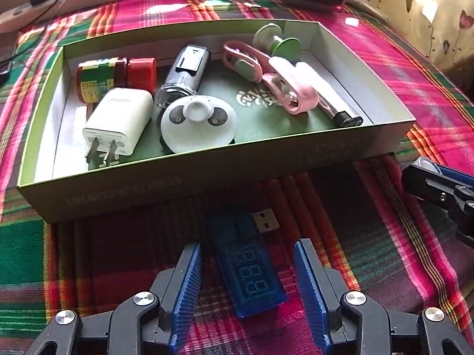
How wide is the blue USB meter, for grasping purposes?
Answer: approx. 0.023 meters
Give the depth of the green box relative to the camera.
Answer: approx. 0.138 meters
